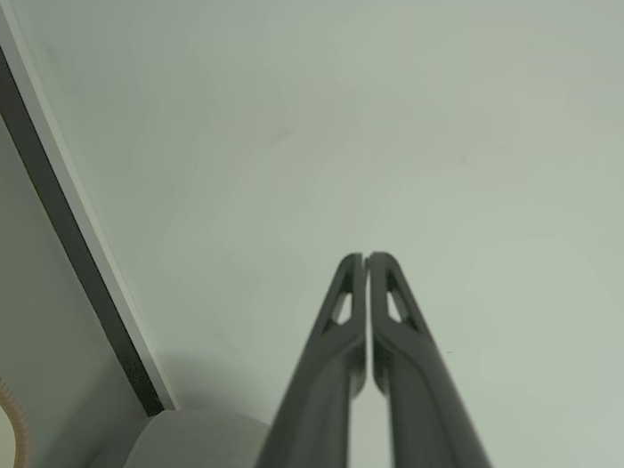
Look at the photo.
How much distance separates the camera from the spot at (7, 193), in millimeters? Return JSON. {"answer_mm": 623}
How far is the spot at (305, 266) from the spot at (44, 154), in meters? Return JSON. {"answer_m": 0.400}
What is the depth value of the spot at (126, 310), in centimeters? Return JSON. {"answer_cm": 76.7}
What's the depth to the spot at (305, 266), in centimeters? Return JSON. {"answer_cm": 68.8}
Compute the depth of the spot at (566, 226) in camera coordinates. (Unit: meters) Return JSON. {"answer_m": 0.598}
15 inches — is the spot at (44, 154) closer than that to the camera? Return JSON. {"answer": false}
